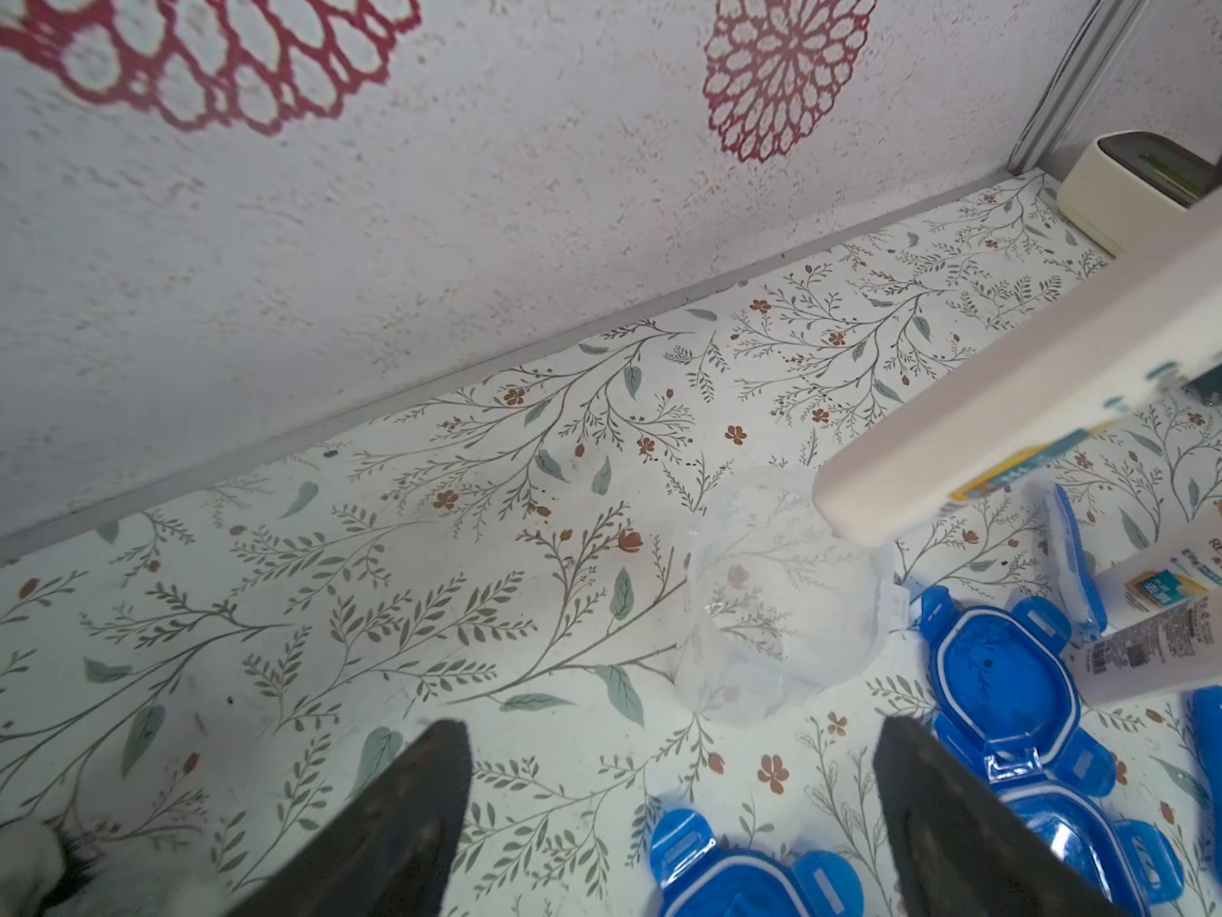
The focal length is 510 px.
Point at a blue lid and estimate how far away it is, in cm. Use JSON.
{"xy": [709, 880], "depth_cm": 24.5}
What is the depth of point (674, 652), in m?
0.302
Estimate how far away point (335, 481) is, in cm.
34.5
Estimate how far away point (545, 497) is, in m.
0.349
